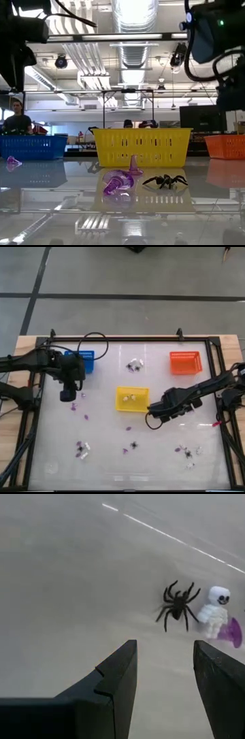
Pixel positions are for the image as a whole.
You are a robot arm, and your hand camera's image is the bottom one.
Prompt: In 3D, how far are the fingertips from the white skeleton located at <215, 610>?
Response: 5.7 cm

